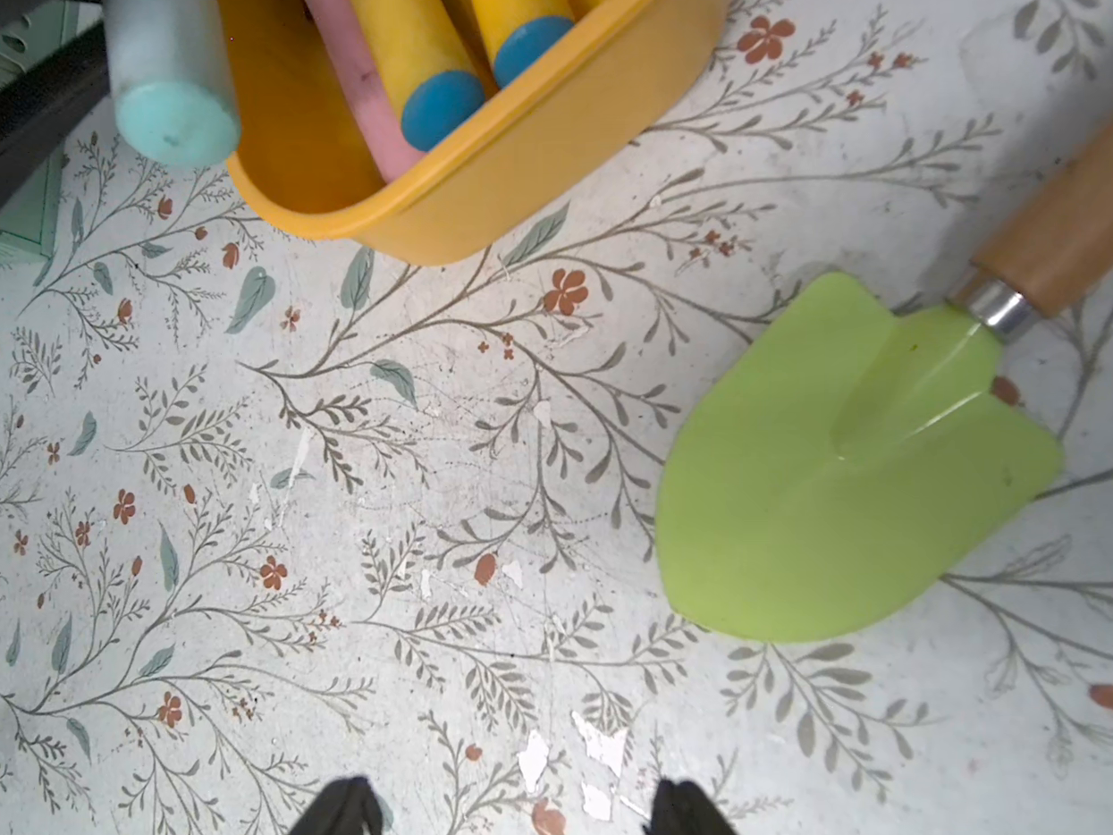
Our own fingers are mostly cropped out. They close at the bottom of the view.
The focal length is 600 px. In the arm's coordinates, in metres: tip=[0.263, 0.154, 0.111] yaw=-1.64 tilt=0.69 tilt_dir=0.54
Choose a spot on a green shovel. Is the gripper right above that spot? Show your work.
Green shovel: pixel (847, 474)
Going straight down, the gripper lands at: (662, 671)
Offset right in the image ≈ 0.053 m
Offset up in the image ≈ 0.056 m
Image right, in the arm's axes = (cos(yaw), sin(yaw)) = (cos(-1.64), sin(-1.64)) = (-0.069, -0.998)
Image up, in the arm's axes = (-sin(yaw), cos(yaw)) = (0.998, -0.069)
Move = offset right × image right + offset up × image up = 0.053 × (-0.069, -0.998) + 0.056 × (0.998, -0.069) = (0.052, -0.057) m
Target = tip + move = (0.263, 0.154) + (0.052, -0.057) = (0.315, 0.097) m
Distance to move = √(0.052² + (-0.057)²) = 0.077 m
Lined up (within 0.02 m)? 0.077 ≥ 0.02, so no
